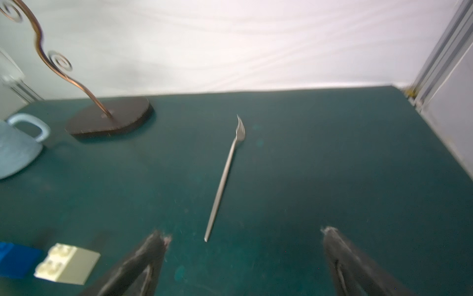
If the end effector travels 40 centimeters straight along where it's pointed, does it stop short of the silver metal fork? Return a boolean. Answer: false
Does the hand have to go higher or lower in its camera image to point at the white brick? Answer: That's a move down.
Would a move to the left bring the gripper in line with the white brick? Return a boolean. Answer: true
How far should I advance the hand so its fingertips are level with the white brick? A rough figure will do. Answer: 6 centimeters forward.
